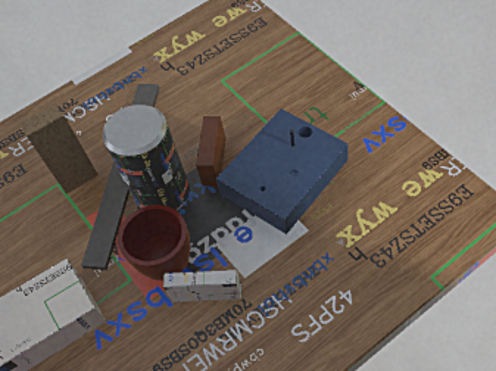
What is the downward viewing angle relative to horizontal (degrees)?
55°.
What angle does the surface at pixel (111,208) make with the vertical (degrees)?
90°.
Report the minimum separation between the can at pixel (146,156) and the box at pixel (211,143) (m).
0.015m.
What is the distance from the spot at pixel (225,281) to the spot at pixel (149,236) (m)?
0.122m.
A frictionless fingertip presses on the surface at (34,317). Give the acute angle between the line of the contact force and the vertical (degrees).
0°.
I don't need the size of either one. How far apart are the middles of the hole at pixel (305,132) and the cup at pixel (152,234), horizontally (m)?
0.214m.
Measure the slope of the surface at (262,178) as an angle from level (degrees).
1°.
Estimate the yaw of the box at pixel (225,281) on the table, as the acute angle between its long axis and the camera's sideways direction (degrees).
1°.
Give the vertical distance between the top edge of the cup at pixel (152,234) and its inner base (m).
0.045m.
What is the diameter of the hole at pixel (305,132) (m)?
0.017m.
